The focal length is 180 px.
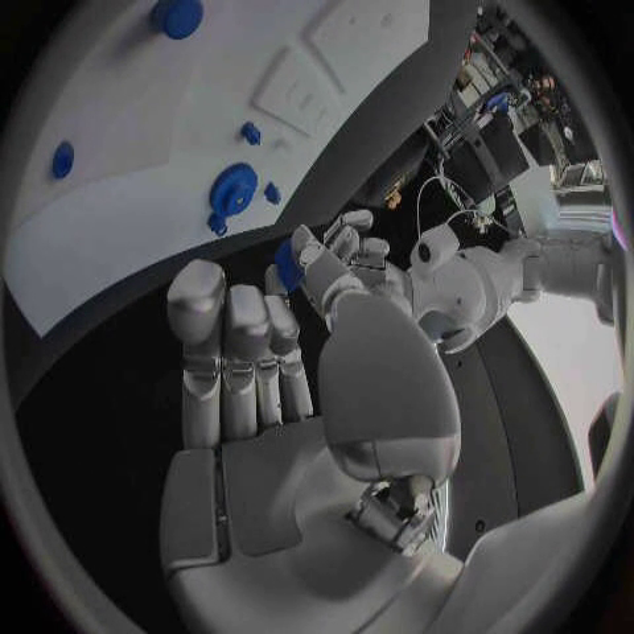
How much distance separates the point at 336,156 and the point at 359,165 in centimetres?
16.3

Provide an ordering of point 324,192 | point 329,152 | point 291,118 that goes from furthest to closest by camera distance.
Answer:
point 324,192
point 329,152
point 291,118

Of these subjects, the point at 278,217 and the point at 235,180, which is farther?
the point at 278,217

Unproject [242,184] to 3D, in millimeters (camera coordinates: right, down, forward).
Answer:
(-75, -116, 166)

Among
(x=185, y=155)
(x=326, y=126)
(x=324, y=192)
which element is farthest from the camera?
(x=324, y=192)

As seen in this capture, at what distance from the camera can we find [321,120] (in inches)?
6.88

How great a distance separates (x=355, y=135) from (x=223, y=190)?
0.272 meters

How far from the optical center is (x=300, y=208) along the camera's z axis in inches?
15.44

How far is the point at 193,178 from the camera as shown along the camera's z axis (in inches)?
4.95

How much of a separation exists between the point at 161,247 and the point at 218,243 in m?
0.107

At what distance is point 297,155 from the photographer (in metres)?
0.212

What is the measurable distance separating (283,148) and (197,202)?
0.376 ft

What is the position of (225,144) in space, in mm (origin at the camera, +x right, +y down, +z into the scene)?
(-79, -126, 123)

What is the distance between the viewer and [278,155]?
0.612 feet

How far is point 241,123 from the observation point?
4.54 inches

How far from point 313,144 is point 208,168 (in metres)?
0.158

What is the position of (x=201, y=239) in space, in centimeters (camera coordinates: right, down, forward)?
(-14.7, -8.2, 20.3)

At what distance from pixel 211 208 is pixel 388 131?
430 millimetres

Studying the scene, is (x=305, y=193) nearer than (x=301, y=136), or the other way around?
(x=301, y=136)

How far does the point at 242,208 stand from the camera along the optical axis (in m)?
0.188

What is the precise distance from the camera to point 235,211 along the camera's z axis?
7.30 inches

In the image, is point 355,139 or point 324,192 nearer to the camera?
point 355,139

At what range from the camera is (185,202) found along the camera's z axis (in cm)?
13.8
